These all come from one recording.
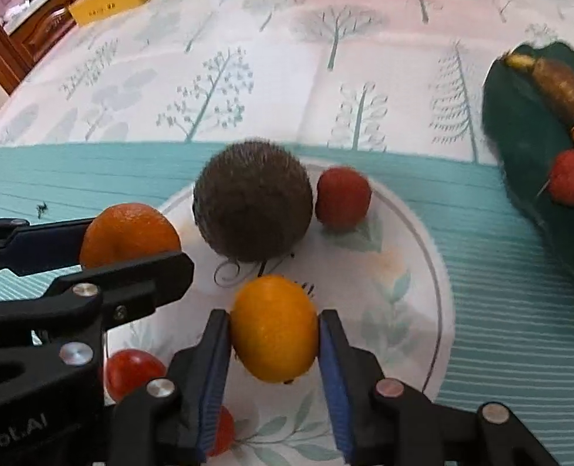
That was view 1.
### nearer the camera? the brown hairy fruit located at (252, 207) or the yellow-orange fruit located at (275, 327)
yellow-orange fruit

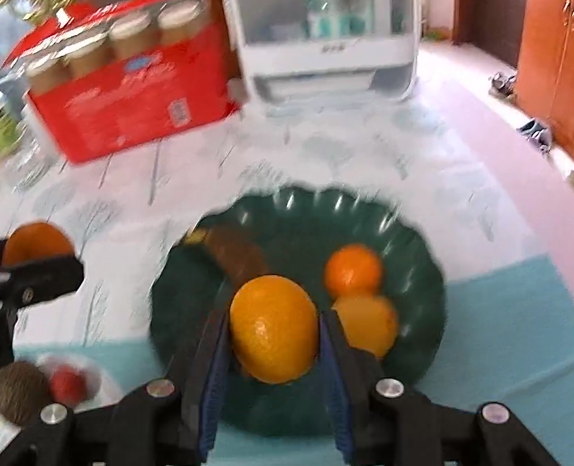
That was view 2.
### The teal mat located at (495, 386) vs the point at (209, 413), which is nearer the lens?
point at (209, 413)

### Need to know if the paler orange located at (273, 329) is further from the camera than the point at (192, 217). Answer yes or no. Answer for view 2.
no

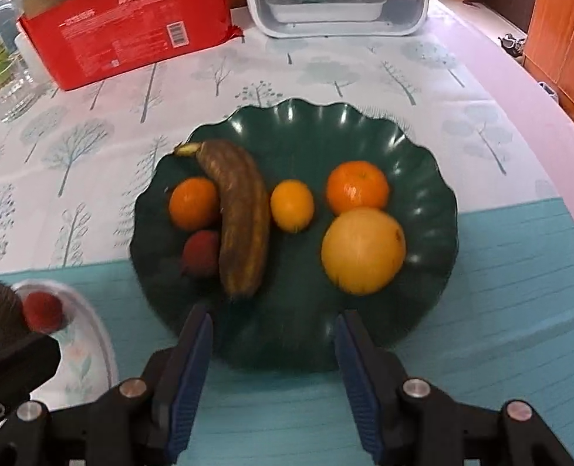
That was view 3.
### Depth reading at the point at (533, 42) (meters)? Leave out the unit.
1.495

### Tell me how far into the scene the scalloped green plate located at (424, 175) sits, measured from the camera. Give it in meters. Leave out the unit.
0.262

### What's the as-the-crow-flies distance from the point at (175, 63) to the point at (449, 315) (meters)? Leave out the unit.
0.452

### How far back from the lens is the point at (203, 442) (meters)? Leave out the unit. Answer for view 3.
0.190

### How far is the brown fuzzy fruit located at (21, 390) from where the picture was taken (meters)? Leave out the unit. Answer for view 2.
0.204

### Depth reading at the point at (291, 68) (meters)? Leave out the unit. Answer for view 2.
0.437

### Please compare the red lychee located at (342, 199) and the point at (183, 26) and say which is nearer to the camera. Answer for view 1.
red lychee located at (342, 199)

